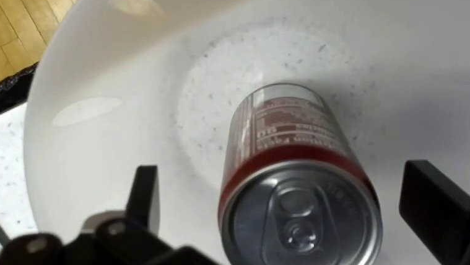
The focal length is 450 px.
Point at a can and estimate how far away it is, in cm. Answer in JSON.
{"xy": [300, 216], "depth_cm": 15.1}
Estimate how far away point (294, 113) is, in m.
0.19
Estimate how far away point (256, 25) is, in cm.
23.6
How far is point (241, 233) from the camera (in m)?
0.16
